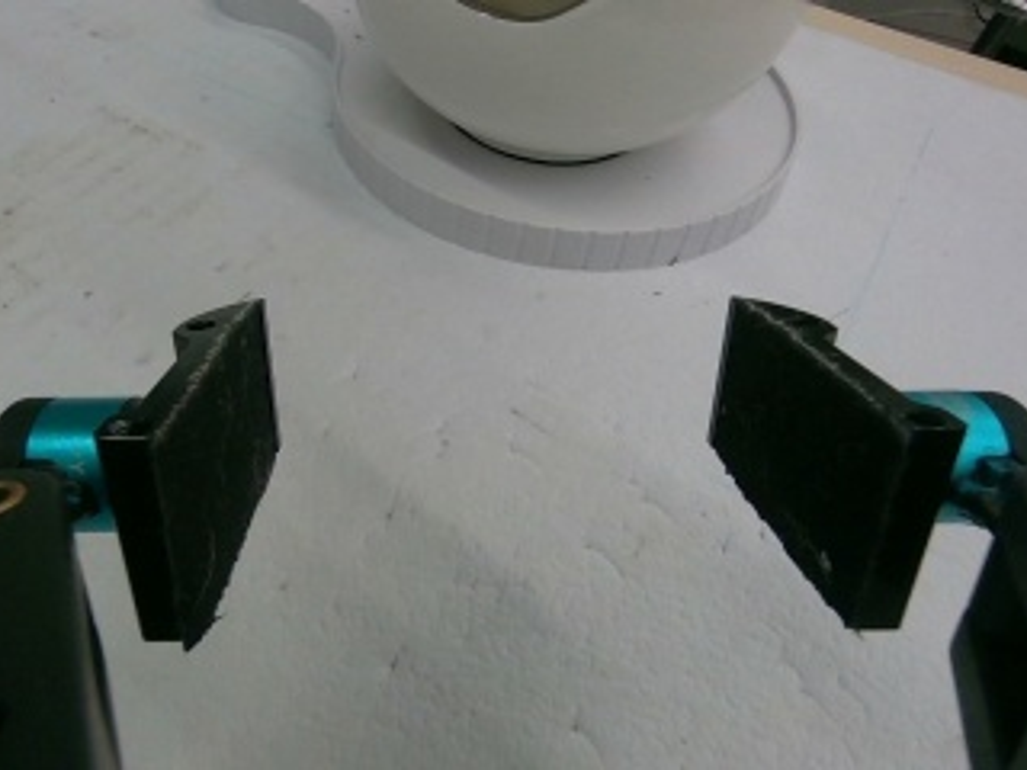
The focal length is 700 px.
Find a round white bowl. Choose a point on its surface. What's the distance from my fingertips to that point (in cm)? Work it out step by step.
Where the fingertips would meet: pixel (493, 424), depth ≈ 11.2 cm
Round white bowl: pixel (582, 85), depth ≈ 17.5 cm
Ahead = object depth - fingertip depth = 17.5 - 11.2 = 6.3 cm
Right of the fingertips ≈ 2.7 cm
Down from the fingertips ≈ -8.2 cm
Straight-line distance = √(ahead² + right² + down²) = √(6.3² + 2.7² + (-8.2)²) = 10.7 cm
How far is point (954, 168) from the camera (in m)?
0.254
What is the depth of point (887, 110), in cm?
27.4
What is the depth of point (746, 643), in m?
0.147
